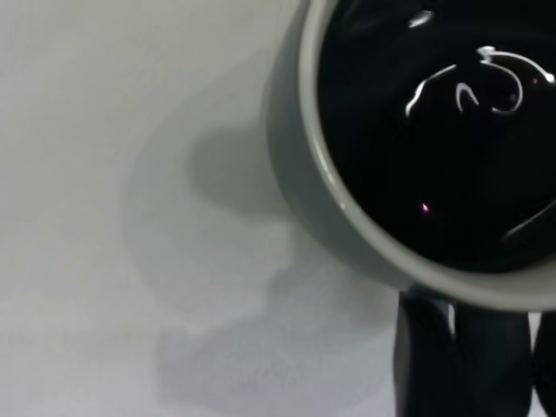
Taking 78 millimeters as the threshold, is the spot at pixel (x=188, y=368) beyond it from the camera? Yes
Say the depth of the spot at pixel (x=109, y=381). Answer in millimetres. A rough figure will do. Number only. 191
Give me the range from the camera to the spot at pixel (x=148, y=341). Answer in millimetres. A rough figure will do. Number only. 192
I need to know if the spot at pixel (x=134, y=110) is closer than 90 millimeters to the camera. No
